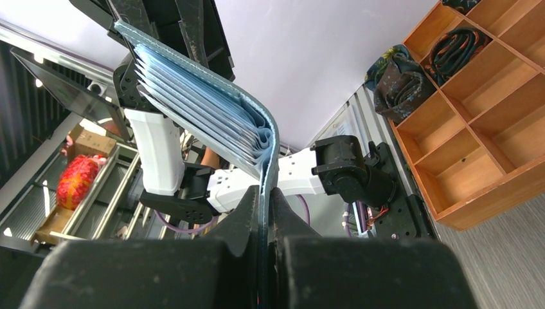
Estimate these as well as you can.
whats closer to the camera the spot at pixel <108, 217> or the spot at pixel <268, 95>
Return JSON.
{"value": "spot at pixel <268, 95>"}
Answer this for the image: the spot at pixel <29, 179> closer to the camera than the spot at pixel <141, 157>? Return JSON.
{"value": false}
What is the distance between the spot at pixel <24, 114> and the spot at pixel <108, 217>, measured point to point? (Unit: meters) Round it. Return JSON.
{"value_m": 1.6}
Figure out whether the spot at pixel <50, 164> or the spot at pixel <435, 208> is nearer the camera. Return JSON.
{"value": "spot at pixel <435, 208>"}
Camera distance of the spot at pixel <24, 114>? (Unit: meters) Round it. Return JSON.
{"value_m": 3.2}
